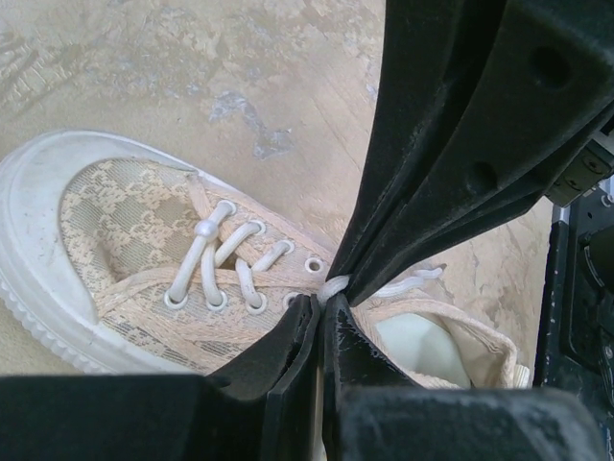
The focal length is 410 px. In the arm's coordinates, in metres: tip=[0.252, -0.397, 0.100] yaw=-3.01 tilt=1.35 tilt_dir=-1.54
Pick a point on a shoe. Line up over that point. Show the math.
Shoe: pixel (181, 273)
Going straight down, the gripper lands at: (323, 303)
Error right in the image ≈ -0.048 m
Error up in the image ≈ 0.014 m
Image right, in the arm's axes = (cos(yaw), sin(yaw)) = (cos(-3.01), sin(-3.01)) = (-0.991, -0.131)
Image up, in the arm's axes = (-sin(yaw), cos(yaw)) = (0.131, -0.991)
Move = error right · image right + error up · image up = -0.048 · (-0.991, -0.131) + 0.014 · (0.131, -0.991) = (0.049, -0.008) m
Target = tip + move = (0.252, -0.397) + (0.049, -0.008) = (0.301, -0.405) m
Distance to move = √(0.049² + (-0.008)²) = 0.050 m
Already lined up (within 0.02 m)? 0.050 ≥ 0.02, so no
